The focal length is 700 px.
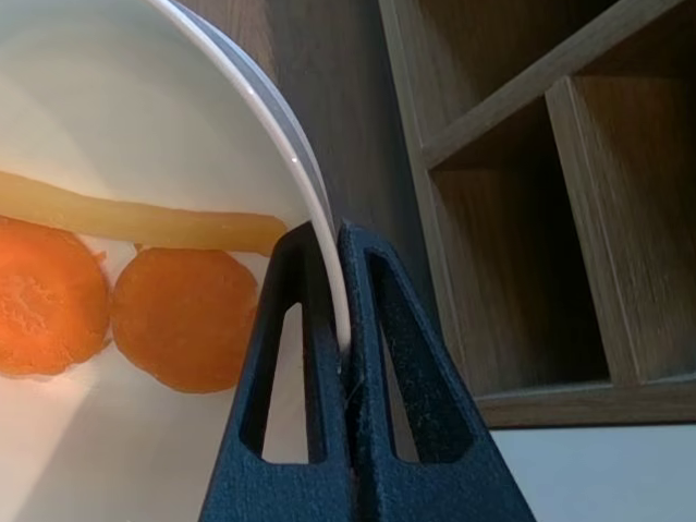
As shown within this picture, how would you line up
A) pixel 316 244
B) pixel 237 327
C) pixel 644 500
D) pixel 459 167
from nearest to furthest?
pixel 316 244 → pixel 237 327 → pixel 644 500 → pixel 459 167

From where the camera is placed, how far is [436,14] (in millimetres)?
564

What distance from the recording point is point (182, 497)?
14.0cm

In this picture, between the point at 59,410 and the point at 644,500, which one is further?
the point at 644,500

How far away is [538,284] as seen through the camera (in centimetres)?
50.7

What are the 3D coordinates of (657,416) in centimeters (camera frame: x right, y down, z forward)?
(14.5, 7.4, 34.5)

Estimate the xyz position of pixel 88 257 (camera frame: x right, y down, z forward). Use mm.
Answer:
(-54, -1, 142)

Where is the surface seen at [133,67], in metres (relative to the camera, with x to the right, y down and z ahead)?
(-0.040, -0.036, 0.129)

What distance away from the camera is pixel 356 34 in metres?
0.708

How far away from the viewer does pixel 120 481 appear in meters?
0.143

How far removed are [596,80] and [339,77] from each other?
0.333 m

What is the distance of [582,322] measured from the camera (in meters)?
0.521

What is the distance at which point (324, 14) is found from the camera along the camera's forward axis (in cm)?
69.9

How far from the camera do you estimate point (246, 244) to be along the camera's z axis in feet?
0.445

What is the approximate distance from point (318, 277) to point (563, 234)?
0.455 m

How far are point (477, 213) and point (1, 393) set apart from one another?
1.292 ft

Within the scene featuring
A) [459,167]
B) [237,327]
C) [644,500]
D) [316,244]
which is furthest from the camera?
[459,167]

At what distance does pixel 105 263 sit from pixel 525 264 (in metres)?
0.404

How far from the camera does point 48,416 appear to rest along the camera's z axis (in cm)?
14.9

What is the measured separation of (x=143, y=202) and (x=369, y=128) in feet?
1.835

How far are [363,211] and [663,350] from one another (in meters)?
0.337

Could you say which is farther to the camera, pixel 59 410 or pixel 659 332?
pixel 659 332

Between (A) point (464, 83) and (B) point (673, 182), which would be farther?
(A) point (464, 83)
